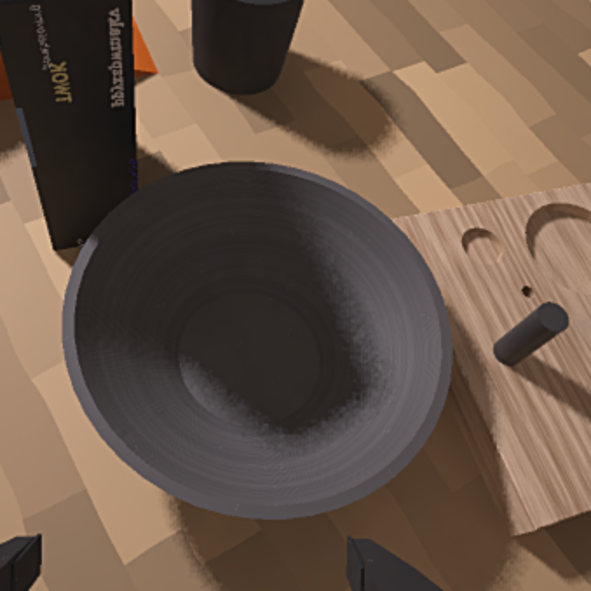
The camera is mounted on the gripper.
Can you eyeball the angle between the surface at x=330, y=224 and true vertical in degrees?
42
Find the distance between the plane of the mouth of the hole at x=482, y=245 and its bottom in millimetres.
4
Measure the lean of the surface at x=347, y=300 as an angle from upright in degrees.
46
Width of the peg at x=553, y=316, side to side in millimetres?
11
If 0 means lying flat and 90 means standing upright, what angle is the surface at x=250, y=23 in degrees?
87
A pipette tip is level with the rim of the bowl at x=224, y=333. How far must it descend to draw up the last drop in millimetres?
35
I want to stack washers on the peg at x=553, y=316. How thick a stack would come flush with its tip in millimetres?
30
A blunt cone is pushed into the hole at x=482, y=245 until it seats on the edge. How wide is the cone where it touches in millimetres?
18
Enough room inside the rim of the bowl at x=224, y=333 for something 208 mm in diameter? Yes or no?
no
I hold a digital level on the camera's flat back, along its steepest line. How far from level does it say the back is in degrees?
31
